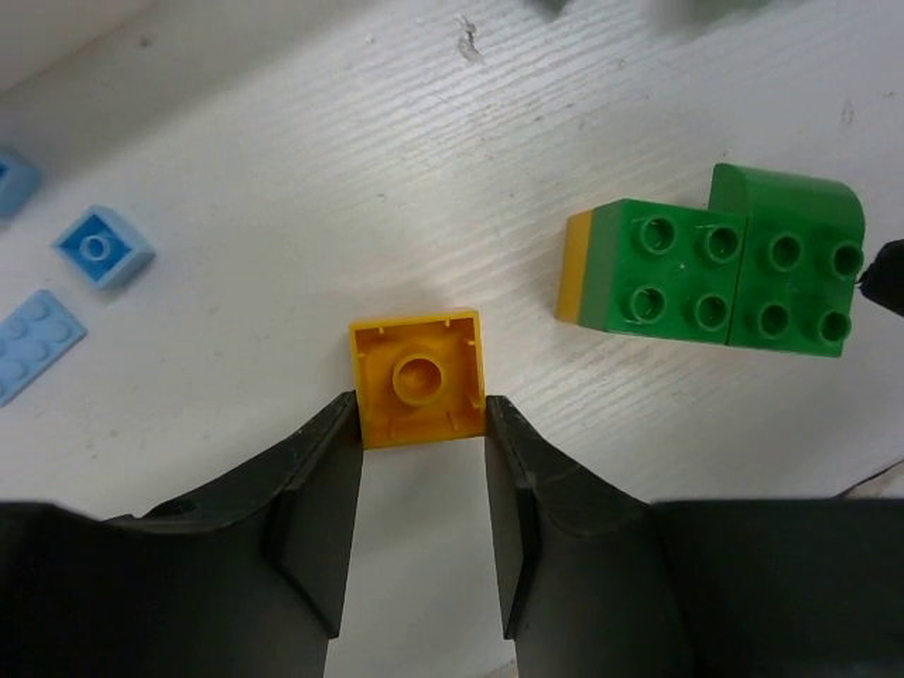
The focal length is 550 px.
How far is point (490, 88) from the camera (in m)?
0.16
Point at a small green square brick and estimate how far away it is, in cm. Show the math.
Location: (664, 262)
Edges: (587, 260), (735, 281)
Size in pixels = √((735 - 587)² + (281 - 260)²) = 149 px
Physical size ≈ 3.5 cm
Depth = focal length × physical size / size in pixels = 550 × 3.5 / 149 = 12.9 cm
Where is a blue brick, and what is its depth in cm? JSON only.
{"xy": [26, 175], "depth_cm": 14.0}
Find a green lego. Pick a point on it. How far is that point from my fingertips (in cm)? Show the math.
Where the fingertips would meet: at (433, 407), depth ≈ 14.9 cm
Green lego: at (801, 260), depth ≈ 12.9 cm
Forward = object depth - fingertip depth = 12.9 - 14.9 = -2.0 cm
Right of the fingertips ≈ 8.8 cm
Down from the fingertips ≈ -3.7 cm
Total distance = √(forward² + right² + down²) = √((-2.0)² + 8.8² + (-3.7)²) = 9.8 cm
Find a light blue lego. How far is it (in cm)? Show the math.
Location: (102, 246)
Edges: (81, 272), (129, 224)
Size in pixels = √((129 - 81)² + (272 - 224)²) = 68 px
Physical size ≈ 1.7 cm
Depth = focal length × physical size / size in pixels = 550 × 1.7 / 68 = 13.8 cm
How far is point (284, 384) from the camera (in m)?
0.16
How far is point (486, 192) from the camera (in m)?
0.16
